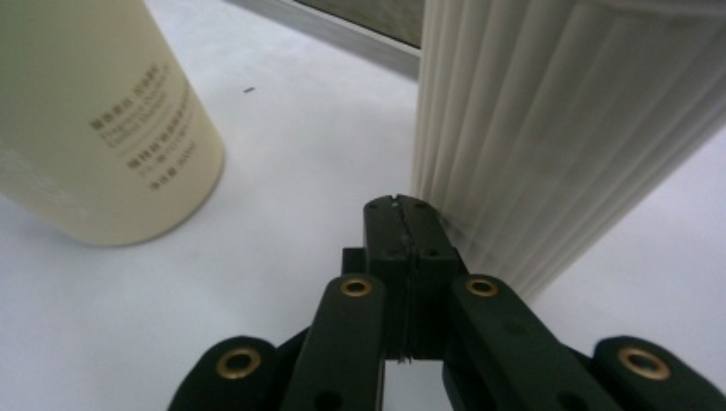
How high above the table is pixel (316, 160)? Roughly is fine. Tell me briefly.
Measured up from the table, pixel (316, 160) is at 0 in.

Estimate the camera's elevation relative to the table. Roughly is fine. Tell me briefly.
The lens's height over the table is 5 in.

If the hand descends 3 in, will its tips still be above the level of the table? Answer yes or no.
no

